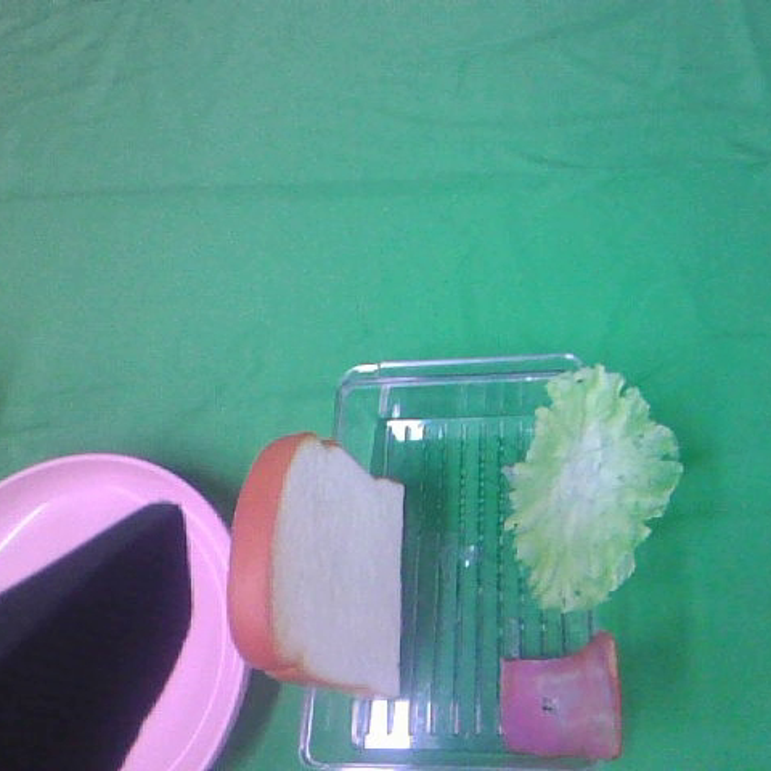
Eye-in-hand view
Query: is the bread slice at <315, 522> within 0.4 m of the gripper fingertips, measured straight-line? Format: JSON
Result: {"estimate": true}
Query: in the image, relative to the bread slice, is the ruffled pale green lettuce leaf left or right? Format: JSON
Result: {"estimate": "right"}
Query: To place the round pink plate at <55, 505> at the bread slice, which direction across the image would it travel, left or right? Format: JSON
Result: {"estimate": "right"}
